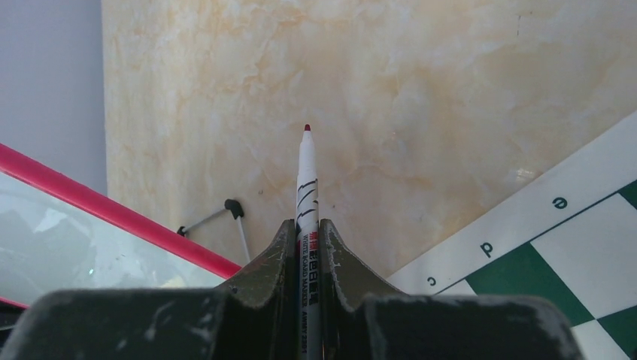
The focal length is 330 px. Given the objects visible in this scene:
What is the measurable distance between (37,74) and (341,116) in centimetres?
69.6

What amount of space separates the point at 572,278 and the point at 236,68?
0.934 ft

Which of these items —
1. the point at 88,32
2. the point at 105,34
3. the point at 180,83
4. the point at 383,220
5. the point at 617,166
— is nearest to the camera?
the point at 617,166

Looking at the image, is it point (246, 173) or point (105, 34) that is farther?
point (105, 34)

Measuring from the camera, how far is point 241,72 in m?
0.296

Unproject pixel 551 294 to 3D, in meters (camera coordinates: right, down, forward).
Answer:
(0.101, 0.050, 0.139)

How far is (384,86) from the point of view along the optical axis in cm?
19.0

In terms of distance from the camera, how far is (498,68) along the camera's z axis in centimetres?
14.7

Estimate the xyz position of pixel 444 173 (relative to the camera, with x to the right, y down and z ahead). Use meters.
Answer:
(0.066, -0.003, 0.170)

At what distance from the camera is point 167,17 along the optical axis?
0.399 meters

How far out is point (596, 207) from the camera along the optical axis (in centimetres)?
12.6

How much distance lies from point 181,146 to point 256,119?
0.542ft

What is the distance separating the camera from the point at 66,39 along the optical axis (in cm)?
62.5

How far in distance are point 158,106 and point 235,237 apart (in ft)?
0.788

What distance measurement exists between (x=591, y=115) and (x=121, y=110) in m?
0.648

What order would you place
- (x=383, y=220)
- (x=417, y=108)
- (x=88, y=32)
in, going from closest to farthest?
(x=417, y=108), (x=383, y=220), (x=88, y=32)

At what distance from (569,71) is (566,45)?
11mm

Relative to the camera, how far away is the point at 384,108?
0.192 metres

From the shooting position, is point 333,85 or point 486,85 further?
point 333,85

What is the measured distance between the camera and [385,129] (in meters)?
0.193

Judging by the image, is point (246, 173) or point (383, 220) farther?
point (246, 173)

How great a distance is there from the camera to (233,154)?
1.042 ft

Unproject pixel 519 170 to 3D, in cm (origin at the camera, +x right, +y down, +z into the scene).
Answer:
(9.0, -0.4, 14.4)
